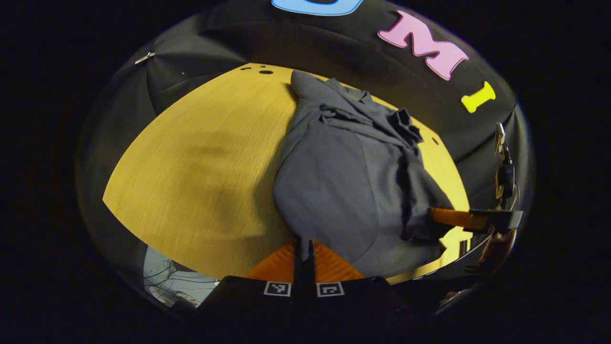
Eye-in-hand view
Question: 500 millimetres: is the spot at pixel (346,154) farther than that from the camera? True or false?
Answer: False

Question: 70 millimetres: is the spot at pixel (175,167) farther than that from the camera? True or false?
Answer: True

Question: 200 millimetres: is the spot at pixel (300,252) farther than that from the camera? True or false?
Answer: False

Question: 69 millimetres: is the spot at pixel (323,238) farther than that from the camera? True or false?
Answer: True

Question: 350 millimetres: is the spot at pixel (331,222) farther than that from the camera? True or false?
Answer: False

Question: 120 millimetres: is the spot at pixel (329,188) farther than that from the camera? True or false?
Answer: True

